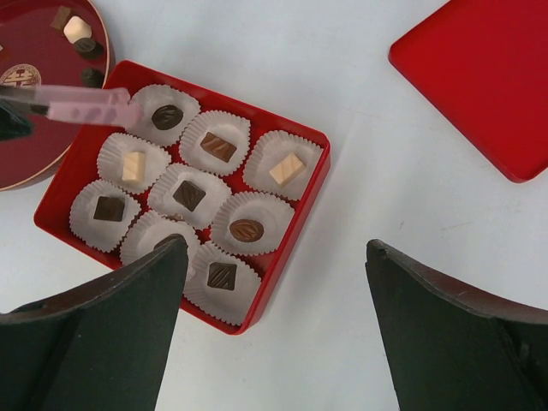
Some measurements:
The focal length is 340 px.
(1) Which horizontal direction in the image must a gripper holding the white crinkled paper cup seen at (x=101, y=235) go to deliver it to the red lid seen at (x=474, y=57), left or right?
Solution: Right
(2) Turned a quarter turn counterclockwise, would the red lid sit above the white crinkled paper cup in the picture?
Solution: Yes
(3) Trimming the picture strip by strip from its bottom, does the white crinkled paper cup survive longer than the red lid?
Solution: No
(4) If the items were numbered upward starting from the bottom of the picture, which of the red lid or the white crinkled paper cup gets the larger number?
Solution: The red lid
